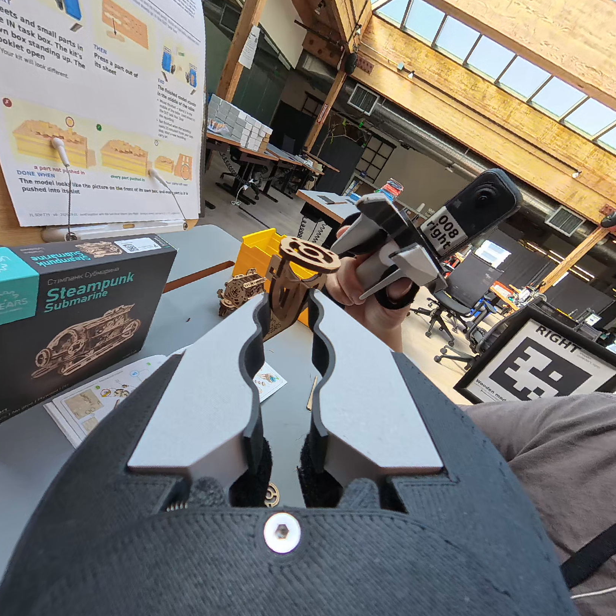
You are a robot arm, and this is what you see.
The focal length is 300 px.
Prompt: Distance of the point at (283, 214) from the lens?
Response: It's 4941 mm away.

Prompt: distance from camera to the point at (17, 76)?
Response: Close to 255 mm.

Prompt: Tell me if the point at (606, 573) is nearer to the camera than 130 mm.
Response: nope

Prompt: Camera distance of the point at (545, 57)?
Response: The point at (545, 57) sits about 3453 mm away.

Prompt: I'd like to know the distance between the point at (606, 573) and the point at (122, 120).
Response: My estimate is 672 mm.

Prompt: How far back from the lens is the point at (122, 120)?
Response: Close to 356 mm.

Prompt: Looking at this photo, what's the depth of the point at (193, 111)?
Response: The depth is 460 mm.

Prompt: Along the viewing direction, how far away is the point at (21, 68)?
Response: 256 mm.

